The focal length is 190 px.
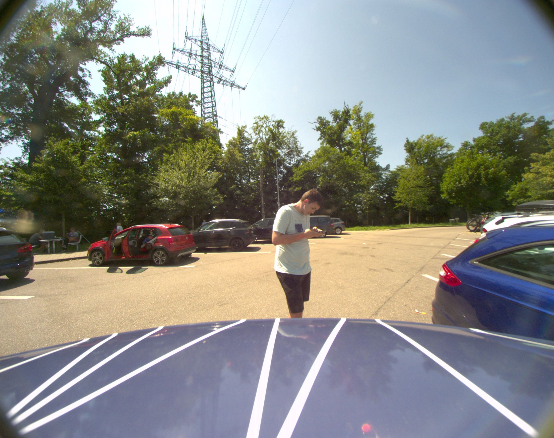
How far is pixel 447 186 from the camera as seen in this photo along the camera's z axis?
1026 inches

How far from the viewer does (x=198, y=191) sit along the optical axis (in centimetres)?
1634

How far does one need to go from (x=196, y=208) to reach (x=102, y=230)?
10526 mm

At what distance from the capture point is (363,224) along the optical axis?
33249mm

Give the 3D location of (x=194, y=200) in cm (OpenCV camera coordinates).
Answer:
(-701, -173, 1629)

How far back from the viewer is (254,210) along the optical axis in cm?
2486

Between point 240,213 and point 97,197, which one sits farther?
point 240,213

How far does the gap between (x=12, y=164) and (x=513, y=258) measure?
1256 inches

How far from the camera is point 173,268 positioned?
7029 millimetres

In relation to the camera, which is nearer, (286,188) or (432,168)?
(286,188)

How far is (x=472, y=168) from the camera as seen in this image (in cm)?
2417

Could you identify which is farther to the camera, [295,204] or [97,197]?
[295,204]

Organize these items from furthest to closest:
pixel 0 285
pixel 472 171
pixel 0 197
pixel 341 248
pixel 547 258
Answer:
1. pixel 472 171
2. pixel 0 197
3. pixel 341 248
4. pixel 0 285
5. pixel 547 258

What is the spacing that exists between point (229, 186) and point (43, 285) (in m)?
19.2

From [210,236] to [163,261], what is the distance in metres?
3.01

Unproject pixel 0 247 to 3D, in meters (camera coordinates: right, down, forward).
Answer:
(-7.77, 0.72, 5.44)

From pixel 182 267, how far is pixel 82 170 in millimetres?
11259

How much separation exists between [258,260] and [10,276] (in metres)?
6.83

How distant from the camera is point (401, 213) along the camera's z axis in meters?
34.0

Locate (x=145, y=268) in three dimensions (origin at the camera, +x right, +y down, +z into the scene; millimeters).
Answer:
(-4871, 1747, 7123)

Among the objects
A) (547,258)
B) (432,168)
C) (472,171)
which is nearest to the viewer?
(547,258)

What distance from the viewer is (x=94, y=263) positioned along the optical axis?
7110 mm

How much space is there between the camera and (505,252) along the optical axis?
1567mm
